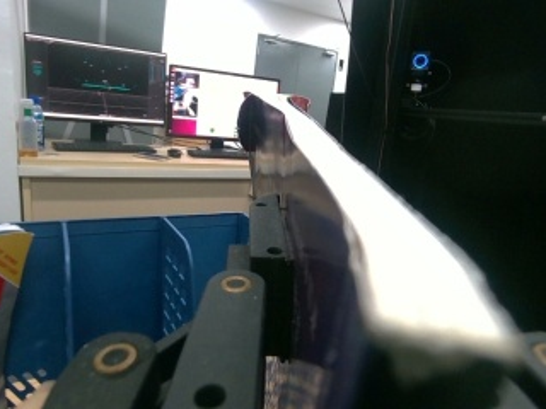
Prompt: In three-dimensional space, how far apart are the spot at pixel (285, 46) and the desk seen at (132, 181)? Use m. Tell me briefly.
Response: ~4.27 meters

Prompt: Estimate the distance from the camera to the desk seen at (132, 181). Use m. Tell me briefly.
Response: Estimated at 1.46 meters.

Prompt: Relative to the camera, is the spot at pixel (420, 147) farther off than the spot at pixel (285, 46)?
Response: No

